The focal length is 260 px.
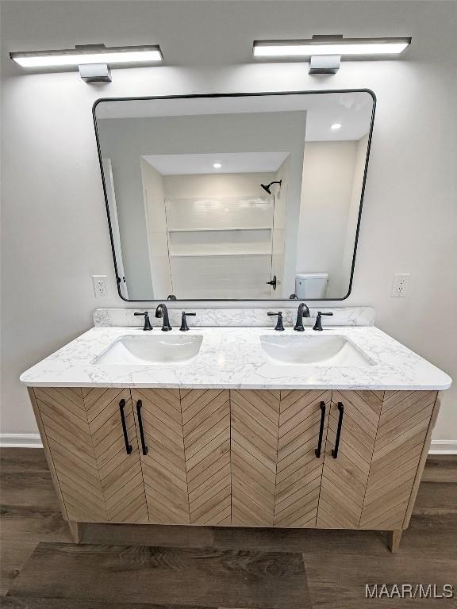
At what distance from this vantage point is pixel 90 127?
1.31 m

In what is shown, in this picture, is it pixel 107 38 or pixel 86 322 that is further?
pixel 86 322

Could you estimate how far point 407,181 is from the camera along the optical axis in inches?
51.1

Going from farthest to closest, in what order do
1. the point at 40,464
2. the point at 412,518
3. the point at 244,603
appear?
the point at 40,464
the point at 412,518
the point at 244,603

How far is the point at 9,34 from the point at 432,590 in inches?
121

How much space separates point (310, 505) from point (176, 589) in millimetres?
658

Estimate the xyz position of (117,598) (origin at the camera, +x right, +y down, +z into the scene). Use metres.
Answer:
(-0.45, 1.21, 1.06)

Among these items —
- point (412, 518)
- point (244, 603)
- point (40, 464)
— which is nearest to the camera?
point (244, 603)

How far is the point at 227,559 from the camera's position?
1173mm

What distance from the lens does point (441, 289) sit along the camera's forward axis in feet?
4.70

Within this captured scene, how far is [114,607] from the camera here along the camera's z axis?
1031 millimetres

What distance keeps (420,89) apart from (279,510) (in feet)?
6.63

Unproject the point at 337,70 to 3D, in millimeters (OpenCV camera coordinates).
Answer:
(497, -1068, 1174)

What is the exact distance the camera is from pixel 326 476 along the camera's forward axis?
108cm

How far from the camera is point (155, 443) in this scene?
1060 millimetres

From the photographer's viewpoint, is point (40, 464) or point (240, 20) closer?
point (240, 20)

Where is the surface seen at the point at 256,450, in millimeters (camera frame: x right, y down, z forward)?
(114, 593, 1044)

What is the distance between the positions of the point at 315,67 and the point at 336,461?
1703mm

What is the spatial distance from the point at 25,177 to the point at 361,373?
189cm

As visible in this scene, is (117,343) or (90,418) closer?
(90,418)

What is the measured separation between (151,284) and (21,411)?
1.33 m

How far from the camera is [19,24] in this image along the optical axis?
3.90ft

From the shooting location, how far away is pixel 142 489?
1.13 m
